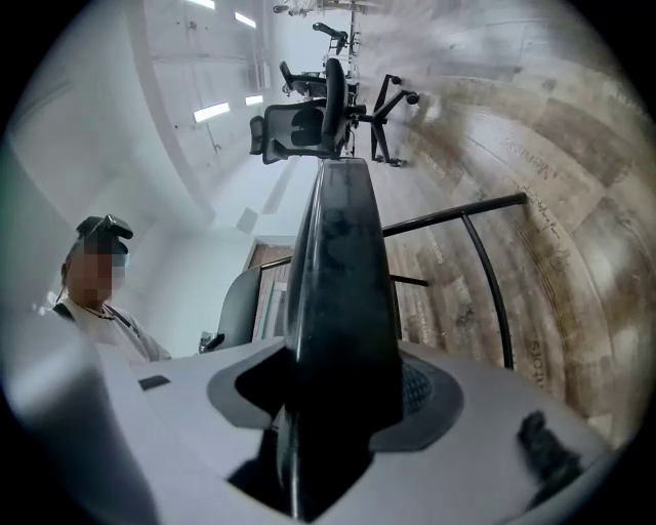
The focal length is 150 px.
depth of the spot at x=413, y=287
Use a full sentence. In camera coordinates, the spot at x=413, y=287 has a depth of 66.9 cm.
What distance separates the spot at x=459, y=204 from the camera? Use a full sentence. The spot at x=459, y=204 sits 38.6 cm from the camera.
Quick one: the spot at x=431, y=134 nearer the lens than the spot at x=226, y=226? Yes
Which of the two, the spot at x=385, y=225 or the spot at x=283, y=157, is further from the camera? Use a full sentence. For the spot at x=385, y=225 versus the spot at x=283, y=157, the deeper object is the spot at x=385, y=225.
Depth to the spot at x=247, y=215, please. Use a full sentence. Seen from the camera, the spot at x=247, y=215 lies at a depth of 200.1 cm.
Please compute the straight-line distance between the spot at x=247, y=215 and the spot at x=431, y=134. Use a full sentence. A string stretched from the spot at x=247, y=215 to the spot at x=431, y=134 would measure 221.5 cm.
